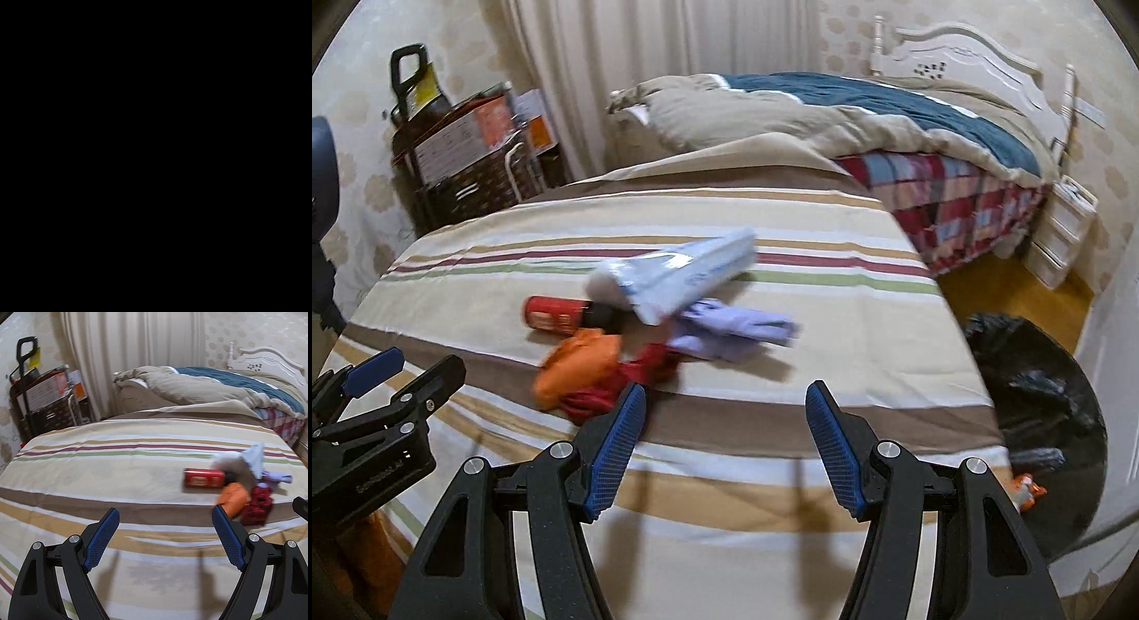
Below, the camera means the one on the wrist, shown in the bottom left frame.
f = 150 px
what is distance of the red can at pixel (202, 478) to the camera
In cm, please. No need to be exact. 17cm
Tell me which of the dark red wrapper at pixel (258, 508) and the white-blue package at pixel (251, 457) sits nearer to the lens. The dark red wrapper
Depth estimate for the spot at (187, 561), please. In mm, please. 117mm
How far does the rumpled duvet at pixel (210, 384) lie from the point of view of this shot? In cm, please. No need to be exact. 47cm
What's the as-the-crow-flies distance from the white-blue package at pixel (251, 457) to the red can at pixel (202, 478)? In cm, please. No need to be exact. 8cm
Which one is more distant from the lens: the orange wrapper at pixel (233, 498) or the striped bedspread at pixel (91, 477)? The striped bedspread
